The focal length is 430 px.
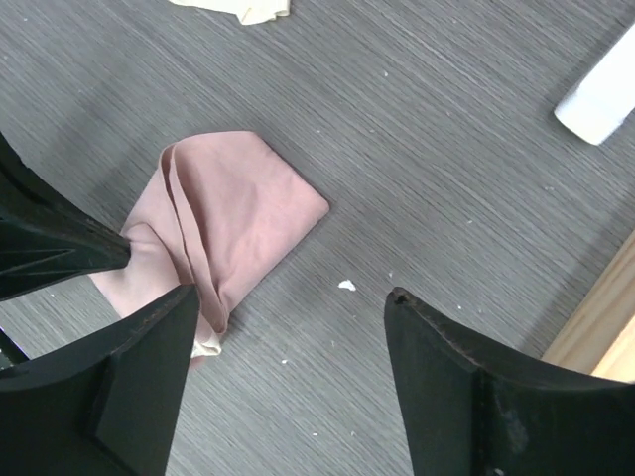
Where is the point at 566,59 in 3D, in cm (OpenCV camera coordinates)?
(14.2, -10.3, 25.3)

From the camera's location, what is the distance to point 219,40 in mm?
275

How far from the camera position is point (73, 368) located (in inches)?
2.91

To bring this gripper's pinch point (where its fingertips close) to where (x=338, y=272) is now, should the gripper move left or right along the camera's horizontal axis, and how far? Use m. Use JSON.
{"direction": "right", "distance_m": 0.023}

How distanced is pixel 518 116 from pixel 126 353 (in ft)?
0.817

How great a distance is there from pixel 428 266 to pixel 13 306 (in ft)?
0.938

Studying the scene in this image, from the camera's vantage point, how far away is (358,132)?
10.46 inches

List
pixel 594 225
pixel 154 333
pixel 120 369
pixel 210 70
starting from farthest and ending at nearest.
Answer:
pixel 210 70 > pixel 594 225 > pixel 154 333 > pixel 120 369

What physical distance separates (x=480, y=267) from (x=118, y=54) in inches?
10.69

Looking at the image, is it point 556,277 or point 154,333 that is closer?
point 154,333

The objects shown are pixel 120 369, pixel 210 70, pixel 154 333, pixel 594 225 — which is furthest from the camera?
pixel 210 70

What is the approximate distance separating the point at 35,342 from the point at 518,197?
33.2 centimetres

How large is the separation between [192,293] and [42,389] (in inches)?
3.30

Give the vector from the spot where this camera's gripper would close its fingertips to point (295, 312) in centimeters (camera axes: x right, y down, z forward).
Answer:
(-0.4, 2.7, 12.1)

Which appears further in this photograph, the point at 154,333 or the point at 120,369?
the point at 154,333

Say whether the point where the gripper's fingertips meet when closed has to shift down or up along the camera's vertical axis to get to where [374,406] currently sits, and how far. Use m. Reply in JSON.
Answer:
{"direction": "down", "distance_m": 0.084}

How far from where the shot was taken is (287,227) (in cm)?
26.9

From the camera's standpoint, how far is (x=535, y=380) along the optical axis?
6.8 cm

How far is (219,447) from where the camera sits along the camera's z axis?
0.902ft

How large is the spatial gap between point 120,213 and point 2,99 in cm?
12.3

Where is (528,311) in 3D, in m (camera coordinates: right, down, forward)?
(0.123, 0.043, 0.255)

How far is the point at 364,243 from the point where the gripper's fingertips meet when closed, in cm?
12.4

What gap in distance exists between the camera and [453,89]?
259 millimetres

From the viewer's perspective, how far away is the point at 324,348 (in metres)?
0.268

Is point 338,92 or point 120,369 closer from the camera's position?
point 120,369

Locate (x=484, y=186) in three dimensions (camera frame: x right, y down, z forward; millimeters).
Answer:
(98, -30, 257)

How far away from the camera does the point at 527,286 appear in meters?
0.255
